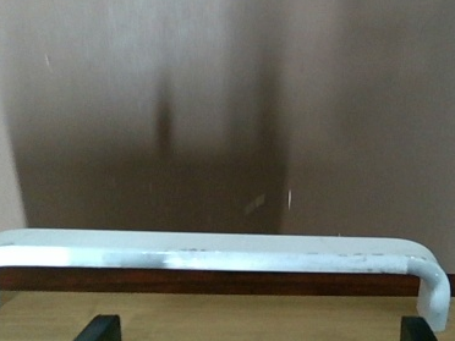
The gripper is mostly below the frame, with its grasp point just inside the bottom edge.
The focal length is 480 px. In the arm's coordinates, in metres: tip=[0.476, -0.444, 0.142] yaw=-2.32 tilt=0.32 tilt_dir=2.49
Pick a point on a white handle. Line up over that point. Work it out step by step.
White handle: pixel (37, 248)
Spot straight below the gripper: (262, 329)
Error right in the image ~ -0.072 m
Error up in the image ~ 0.032 m
Image right, in the arm's axes = (cos(yaw), sin(yaw)) = (cos(-2.32), sin(-2.32)) = (-0.681, -0.732)
Image up, in the arm's axes = (-sin(yaw), cos(yaw)) = (0.732, -0.681)
Move = error right * image right + error up * image up = -0.072 * (-0.681, -0.732) + 0.032 * (0.732, -0.681) = (0.072, 0.031) m
Goal = tip + move = (0.476, -0.444) + (0.072, 0.031) = (0.548, -0.413) m
Distance to move = sqrt(0.072**2 + 0.031**2) = 0.078 m
Lined up to begin with (within 0.02 m)? 0.078 >= 0.02, so no
